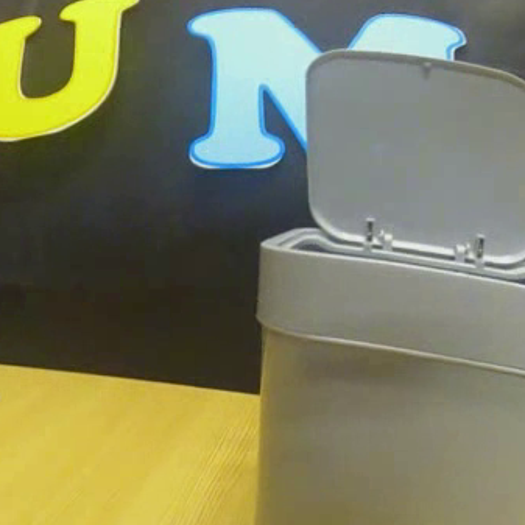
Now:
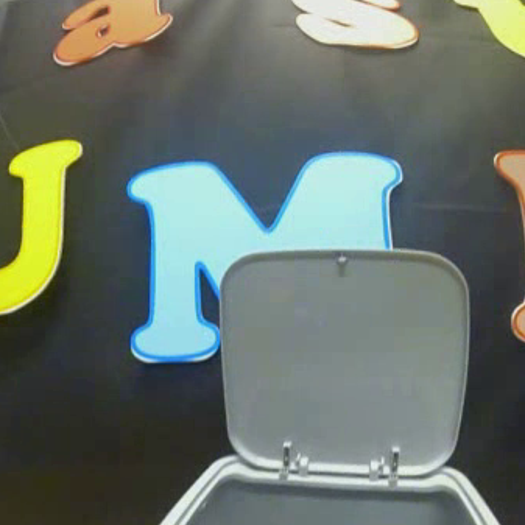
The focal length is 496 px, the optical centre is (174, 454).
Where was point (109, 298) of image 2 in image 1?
[166, 117]
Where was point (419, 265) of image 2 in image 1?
[503, 84]
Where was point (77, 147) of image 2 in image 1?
out of view
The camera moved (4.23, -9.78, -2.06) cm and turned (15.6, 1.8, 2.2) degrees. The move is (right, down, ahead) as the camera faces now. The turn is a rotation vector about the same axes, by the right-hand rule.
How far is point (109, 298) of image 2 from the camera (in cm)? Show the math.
Match in image 1: (166, 117)
Lens distortion: too large to triangulate
Depth ≈ 62.7 cm
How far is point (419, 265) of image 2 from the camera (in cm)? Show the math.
Match in image 1: (503, 84)
Lens distortion: too large to triangulate
Depth ≈ 29.8 cm
